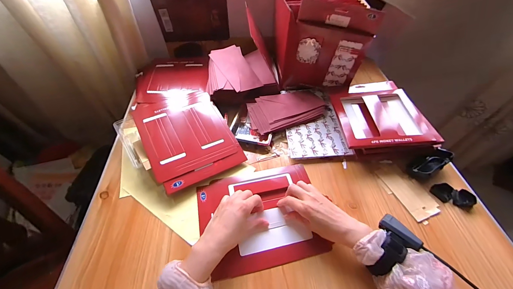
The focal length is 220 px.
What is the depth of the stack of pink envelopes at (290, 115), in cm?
63.4
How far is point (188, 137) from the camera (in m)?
0.55
